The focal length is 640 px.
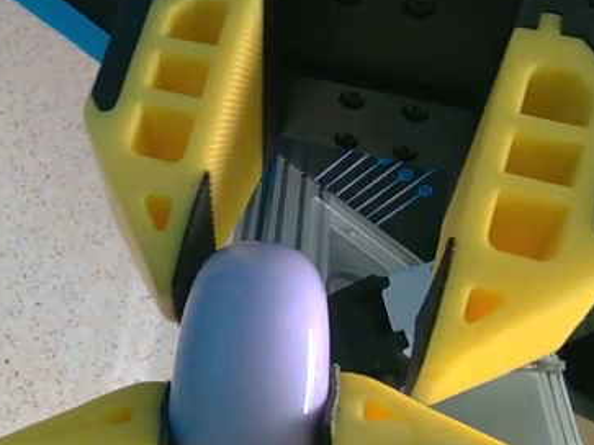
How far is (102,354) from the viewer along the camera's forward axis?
18.33 inches

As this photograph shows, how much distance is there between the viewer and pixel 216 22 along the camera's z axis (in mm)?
123

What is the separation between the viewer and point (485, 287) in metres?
0.101

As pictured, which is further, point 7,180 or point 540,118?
point 7,180

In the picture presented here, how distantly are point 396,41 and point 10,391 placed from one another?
36.1cm

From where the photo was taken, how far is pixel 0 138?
499 millimetres

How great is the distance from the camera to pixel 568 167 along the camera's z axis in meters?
0.110

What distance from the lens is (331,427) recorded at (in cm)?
7.7

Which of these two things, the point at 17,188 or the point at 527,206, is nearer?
the point at 527,206

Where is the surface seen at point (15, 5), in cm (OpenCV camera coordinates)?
(-27.8, -21.4, 59.3)

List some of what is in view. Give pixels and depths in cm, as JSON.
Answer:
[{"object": "lavender case", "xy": [249, 341], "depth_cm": 7.7}]

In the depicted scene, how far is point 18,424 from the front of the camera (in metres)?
0.395

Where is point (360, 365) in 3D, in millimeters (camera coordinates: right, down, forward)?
(46, 104, 481)

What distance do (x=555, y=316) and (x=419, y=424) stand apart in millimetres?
37

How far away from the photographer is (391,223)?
2.797ft

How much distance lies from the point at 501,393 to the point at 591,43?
2.707 feet

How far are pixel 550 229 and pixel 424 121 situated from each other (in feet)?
0.198

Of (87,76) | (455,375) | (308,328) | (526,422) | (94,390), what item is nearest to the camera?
(308,328)
